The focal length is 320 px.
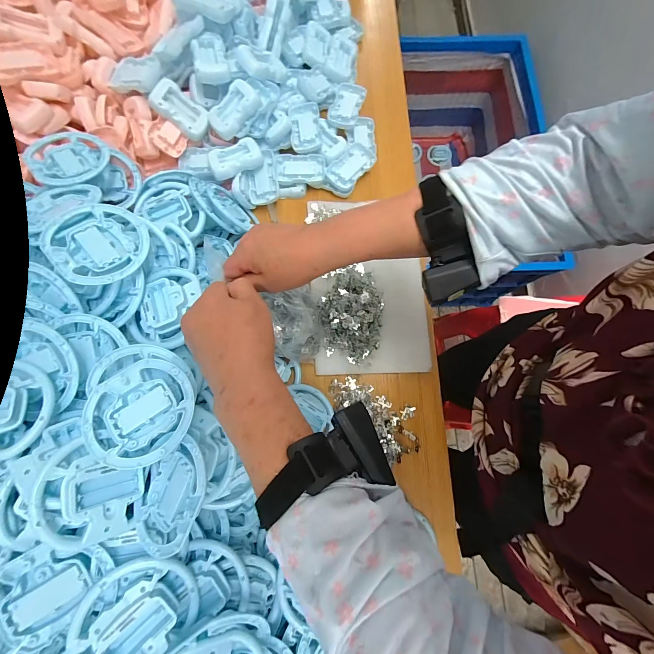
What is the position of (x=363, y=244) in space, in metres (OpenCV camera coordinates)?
(0.033, -0.074, 0.289)

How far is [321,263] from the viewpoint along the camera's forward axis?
11.88 inches

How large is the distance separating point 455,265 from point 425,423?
30.5cm

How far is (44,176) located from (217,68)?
29.8 cm

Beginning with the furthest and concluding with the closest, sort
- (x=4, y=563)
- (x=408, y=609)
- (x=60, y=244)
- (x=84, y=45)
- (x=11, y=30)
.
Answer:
(x=84, y=45) > (x=11, y=30) > (x=60, y=244) > (x=4, y=563) > (x=408, y=609)

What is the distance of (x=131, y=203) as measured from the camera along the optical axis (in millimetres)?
503

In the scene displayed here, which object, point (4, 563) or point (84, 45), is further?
point (84, 45)

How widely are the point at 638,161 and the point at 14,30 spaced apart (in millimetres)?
759

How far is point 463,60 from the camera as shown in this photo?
1.124m

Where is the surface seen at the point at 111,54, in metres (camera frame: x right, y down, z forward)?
(-0.351, -0.444, 0.520)

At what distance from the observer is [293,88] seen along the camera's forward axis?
57.9 cm

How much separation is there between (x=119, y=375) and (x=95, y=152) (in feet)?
1.208

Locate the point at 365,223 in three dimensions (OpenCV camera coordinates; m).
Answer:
(0.035, -0.092, 0.286)

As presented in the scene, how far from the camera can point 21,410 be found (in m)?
0.311

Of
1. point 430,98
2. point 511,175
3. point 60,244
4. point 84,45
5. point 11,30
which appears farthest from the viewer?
point 430,98

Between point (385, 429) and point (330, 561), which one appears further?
point (385, 429)

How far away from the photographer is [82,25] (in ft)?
1.603

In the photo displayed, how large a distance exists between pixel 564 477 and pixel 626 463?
0.079 m

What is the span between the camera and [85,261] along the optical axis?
369mm

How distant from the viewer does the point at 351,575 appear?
0.175 metres

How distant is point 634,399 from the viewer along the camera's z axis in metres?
0.184

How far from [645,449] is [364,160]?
0.556 metres
